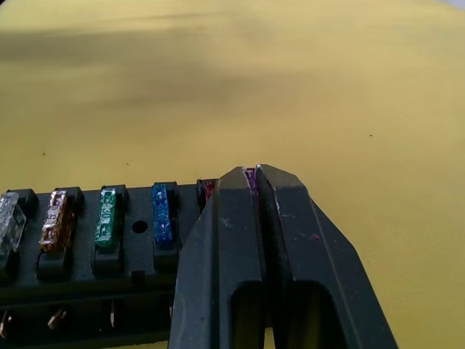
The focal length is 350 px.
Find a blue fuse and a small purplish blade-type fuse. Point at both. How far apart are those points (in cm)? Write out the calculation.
Blue fuse: at (161, 218), depth ≈ 11.0 cm
Small purplish blade-type fuse: at (3, 234), depth ≈ 10.4 cm
Gap across the image ≈ 4.7 cm
Depth gap = 11.0 − 10.4 = 0.6 cm
Straight-line distance = √(gap across the image² + depth gap²) = √(4.7² + 0.6²) = 4.7 cm
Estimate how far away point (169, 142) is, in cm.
17.8
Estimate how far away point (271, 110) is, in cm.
20.2
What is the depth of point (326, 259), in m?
0.062
